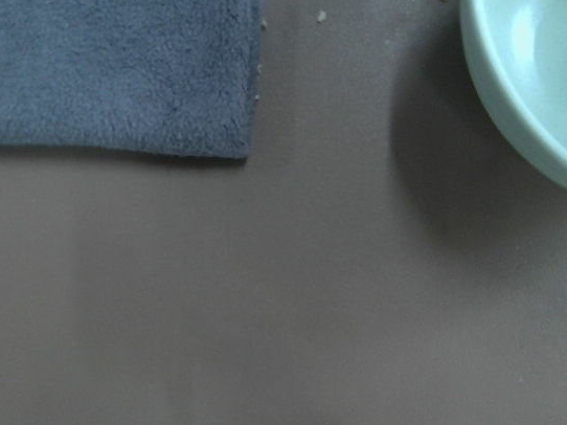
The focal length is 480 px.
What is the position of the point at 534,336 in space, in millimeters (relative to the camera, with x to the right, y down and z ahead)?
(91, 45, 175)

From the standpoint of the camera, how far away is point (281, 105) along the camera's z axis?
18.6 centimetres

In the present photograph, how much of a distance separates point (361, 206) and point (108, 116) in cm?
9.9

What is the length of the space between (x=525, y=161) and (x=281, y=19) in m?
0.107

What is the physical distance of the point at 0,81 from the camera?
17.8 centimetres

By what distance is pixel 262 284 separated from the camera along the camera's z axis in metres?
0.181

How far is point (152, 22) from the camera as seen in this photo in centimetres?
18.1

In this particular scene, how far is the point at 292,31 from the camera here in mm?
187

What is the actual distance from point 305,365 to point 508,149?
11.0cm

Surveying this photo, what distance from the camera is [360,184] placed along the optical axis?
0.597 feet

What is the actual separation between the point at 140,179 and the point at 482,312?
13.7cm

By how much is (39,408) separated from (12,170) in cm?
9.2

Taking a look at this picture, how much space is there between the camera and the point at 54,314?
185mm

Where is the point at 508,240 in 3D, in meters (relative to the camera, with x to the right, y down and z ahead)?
(0.083, 0.010, 0.178)

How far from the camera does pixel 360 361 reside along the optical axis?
17.8 cm

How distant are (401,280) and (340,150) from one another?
0.053 m

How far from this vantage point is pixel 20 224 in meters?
0.188

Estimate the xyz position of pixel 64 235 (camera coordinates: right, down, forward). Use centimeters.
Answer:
(-8.5, 0.9, 18.7)
